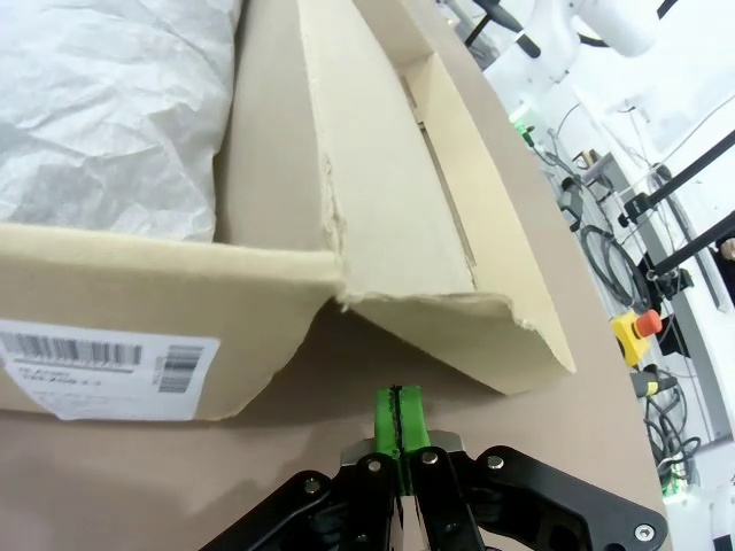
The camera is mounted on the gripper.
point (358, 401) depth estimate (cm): 20
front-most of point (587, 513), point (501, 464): point (587, 513)
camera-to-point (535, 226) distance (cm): 38
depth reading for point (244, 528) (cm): 8
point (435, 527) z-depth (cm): 7
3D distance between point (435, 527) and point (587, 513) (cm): 3
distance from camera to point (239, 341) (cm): 8
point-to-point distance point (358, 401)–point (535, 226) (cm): 27
